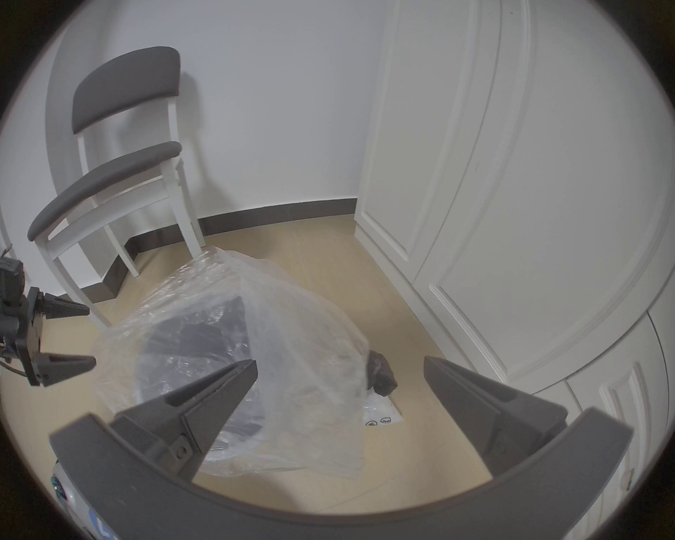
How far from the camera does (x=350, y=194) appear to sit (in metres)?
0.914

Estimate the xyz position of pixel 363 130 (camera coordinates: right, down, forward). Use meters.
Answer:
(0.120, -0.634, 0.697)

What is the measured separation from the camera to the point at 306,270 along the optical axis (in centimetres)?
64.0

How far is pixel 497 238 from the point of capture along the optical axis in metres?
0.260

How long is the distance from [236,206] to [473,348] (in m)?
0.972

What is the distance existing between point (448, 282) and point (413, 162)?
0.311 metres

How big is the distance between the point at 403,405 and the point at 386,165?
65.2 centimetres

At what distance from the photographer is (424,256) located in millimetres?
446

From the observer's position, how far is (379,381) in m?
0.267

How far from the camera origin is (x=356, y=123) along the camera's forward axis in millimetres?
664

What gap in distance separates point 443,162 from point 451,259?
0.707ft

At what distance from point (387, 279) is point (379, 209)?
250mm

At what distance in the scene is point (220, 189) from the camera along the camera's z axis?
0.641 metres

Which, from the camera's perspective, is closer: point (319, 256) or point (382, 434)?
point (382, 434)

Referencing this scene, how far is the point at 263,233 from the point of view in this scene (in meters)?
0.783

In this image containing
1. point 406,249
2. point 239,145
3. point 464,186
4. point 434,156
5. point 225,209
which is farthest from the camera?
point 225,209

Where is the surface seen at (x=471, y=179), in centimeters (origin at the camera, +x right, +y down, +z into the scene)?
(25.9, -17.5, 27.6)

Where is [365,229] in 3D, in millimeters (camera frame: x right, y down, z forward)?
(110, -161, 698)

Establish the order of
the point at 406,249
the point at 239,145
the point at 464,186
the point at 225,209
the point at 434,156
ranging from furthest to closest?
1. the point at 225,209
2. the point at 239,145
3. the point at 406,249
4. the point at 434,156
5. the point at 464,186

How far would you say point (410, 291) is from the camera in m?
0.544

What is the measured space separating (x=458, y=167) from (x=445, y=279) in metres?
0.252

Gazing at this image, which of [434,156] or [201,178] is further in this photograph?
[201,178]
